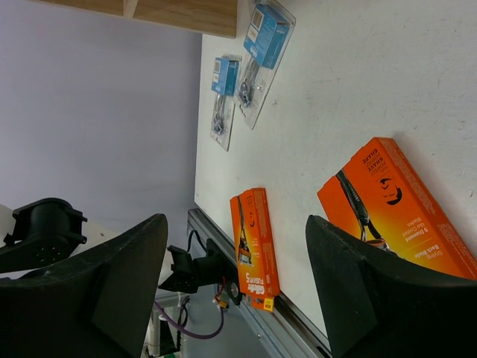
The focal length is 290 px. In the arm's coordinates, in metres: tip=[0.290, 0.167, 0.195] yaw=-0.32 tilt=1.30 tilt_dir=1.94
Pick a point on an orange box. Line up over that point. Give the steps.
Orange box: at (250, 219)
Where the gripper would land: (459, 199)
Gap right in the picture: about -0.309 m
Gap up in the picture: about -0.063 m
Picture right, in the arm's axes = (cos(yaw), sin(yaw)) = (cos(-0.32), sin(-0.32)) = (0.949, -0.315)
Picture up, in the arm's axes = (-sin(yaw), cos(yaw)) = (0.315, 0.949)
Move = gap right * picture right + gap up * picture up = -0.309 * (0.949, -0.315) + (-0.063) * (0.315, 0.949) = (-0.313, 0.038) m
New position = tip + move = (0.290, 0.167) + (-0.313, 0.038) = (-0.023, 0.205) m
Distance to move = sqrt((-0.313)^2 + 0.038^2) = 0.315 m
Lined up already (within 0.02 m)? 0.315 >= 0.02, so no
